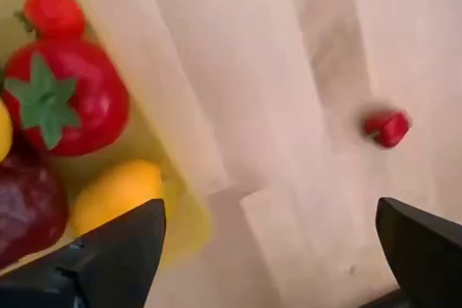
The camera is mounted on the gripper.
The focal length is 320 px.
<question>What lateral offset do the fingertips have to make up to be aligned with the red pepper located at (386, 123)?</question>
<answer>4.4 inches to the right</answer>
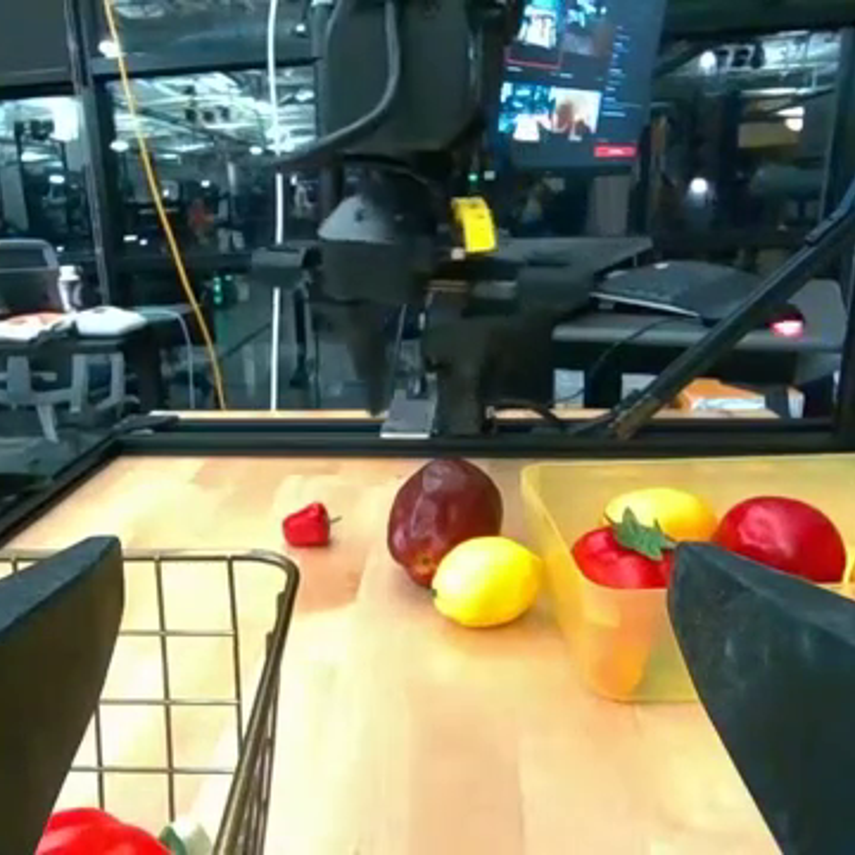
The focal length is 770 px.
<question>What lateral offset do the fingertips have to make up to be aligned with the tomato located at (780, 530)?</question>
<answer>9.1 inches to the right</answer>
